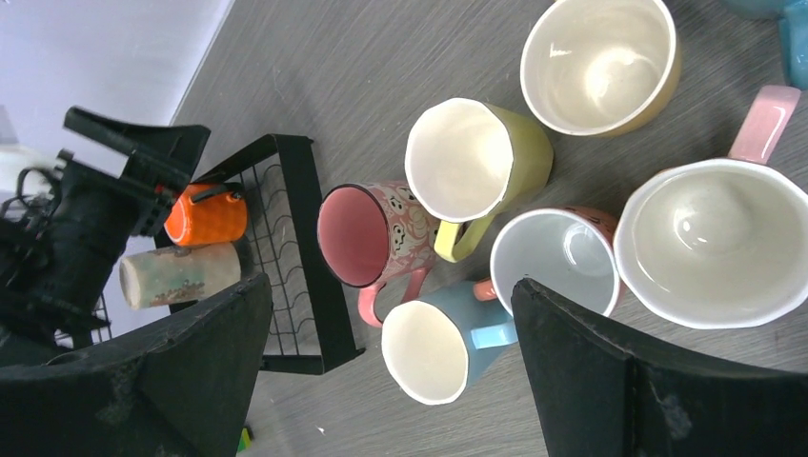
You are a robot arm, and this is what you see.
Q: need to line the fingers up with the glossy pale pink ceramic mug seen at <377, 228>, which way, left or right?
A: Left.
Q: Determine if the end effector, advanced 60 millimetres along its pointing direction, would still be short of the glossy pale pink ceramic mug seen at <377, 228>.
A: Yes.
